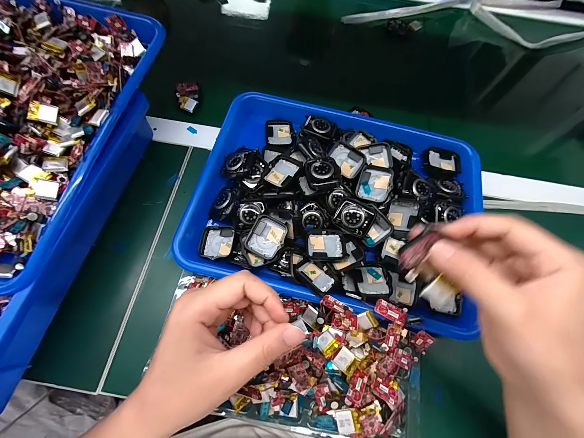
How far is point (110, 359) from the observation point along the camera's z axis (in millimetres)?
265

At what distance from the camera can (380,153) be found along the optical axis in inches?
12.50

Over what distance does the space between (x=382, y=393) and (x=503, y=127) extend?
1870 mm

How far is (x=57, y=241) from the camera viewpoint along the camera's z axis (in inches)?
9.38

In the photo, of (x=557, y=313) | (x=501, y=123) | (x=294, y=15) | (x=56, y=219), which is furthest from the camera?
(x=501, y=123)

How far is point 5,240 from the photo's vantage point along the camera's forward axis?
0.237 metres

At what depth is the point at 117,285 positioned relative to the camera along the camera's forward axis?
318 millimetres

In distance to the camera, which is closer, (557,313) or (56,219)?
(557,313)

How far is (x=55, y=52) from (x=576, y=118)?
3.750 feet

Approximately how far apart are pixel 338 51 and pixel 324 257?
99.1 centimetres

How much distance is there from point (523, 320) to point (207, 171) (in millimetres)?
296

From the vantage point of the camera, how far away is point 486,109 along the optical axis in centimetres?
164.5

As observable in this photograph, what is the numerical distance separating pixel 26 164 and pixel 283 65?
978 mm

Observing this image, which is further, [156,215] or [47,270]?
[156,215]

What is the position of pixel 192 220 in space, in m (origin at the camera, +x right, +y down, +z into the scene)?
(-0.108, 0.002, 0.283)

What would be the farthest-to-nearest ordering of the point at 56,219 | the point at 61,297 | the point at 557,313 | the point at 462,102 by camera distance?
the point at 462,102 > the point at 61,297 > the point at 56,219 > the point at 557,313

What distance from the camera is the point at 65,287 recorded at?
10.86 inches

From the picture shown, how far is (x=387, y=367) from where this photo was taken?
9.64 inches

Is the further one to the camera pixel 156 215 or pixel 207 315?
pixel 156 215

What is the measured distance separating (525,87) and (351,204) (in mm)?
1712

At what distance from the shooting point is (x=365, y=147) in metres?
0.317

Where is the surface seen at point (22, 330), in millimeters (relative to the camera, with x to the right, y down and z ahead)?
(-240, 100, 233)

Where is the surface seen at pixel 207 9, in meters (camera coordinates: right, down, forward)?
(-0.280, -0.692, 0.864)
